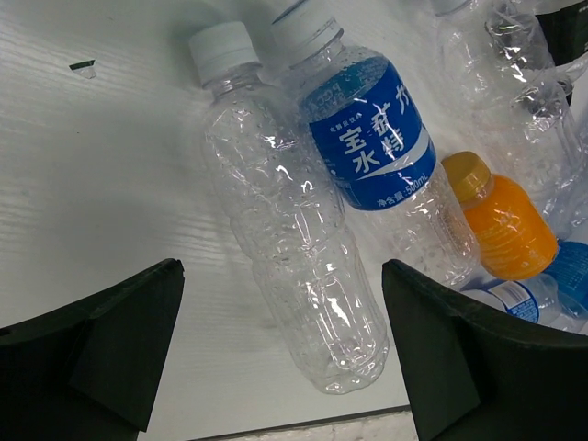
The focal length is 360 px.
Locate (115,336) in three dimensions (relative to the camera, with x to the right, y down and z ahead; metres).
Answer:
(-0.048, 0.029, 0.094)

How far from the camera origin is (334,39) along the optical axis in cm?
17.2

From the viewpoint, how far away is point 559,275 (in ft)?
1.27

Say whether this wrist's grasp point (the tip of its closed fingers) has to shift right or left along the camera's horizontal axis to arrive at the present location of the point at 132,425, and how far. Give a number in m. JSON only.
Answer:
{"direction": "left", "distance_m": 0.042}

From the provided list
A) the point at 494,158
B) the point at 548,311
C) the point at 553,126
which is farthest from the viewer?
the point at 548,311

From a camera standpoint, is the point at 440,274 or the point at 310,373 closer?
the point at 310,373

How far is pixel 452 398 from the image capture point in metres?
0.09

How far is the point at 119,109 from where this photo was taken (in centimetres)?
17.7

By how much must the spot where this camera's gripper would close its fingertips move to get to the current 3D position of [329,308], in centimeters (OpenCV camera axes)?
(2.4, 3.0, 5.1)

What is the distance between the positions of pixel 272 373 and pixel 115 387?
195 millimetres

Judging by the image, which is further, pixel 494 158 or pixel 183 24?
pixel 494 158

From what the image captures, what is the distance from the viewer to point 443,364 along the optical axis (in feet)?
0.30

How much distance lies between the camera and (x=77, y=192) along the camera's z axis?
17.8 centimetres

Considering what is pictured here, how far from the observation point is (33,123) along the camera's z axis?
16.2 centimetres

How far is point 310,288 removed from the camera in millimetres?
199

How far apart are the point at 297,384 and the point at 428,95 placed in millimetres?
247

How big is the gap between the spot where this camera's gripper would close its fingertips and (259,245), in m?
0.05

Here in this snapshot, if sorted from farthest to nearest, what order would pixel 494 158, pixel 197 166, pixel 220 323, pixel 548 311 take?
pixel 548 311 → pixel 494 158 → pixel 220 323 → pixel 197 166

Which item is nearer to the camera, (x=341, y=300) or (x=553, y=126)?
(x=341, y=300)

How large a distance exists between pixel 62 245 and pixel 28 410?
0.453 ft

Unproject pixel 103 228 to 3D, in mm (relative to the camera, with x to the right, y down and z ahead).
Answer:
(-102, 1, 189)

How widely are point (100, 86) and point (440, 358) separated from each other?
0.18 m

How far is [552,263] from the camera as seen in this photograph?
39.7 centimetres

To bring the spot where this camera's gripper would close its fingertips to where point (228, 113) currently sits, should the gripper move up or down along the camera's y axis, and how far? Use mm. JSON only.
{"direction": "up", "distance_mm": 73}

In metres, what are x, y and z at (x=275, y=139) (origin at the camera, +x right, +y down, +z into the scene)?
(-0.011, -0.044, 0.183)

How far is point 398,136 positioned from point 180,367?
0.20 meters

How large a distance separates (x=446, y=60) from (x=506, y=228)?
134 mm
